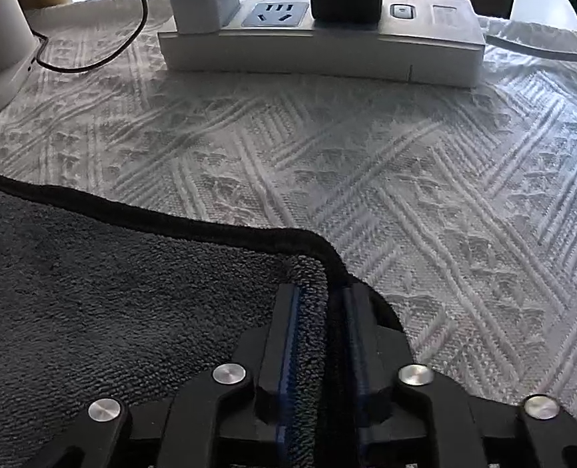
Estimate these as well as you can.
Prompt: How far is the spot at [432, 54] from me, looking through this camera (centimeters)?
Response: about 18.9 cm

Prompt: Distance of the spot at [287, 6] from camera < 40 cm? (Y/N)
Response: Y

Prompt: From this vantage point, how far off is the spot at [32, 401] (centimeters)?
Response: about 11.3 cm

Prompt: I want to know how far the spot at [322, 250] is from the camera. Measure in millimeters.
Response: about 139 mm

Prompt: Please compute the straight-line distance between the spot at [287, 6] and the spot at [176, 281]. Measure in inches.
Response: about 6.7 in

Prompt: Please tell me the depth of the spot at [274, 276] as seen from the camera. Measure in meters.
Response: about 0.137 m

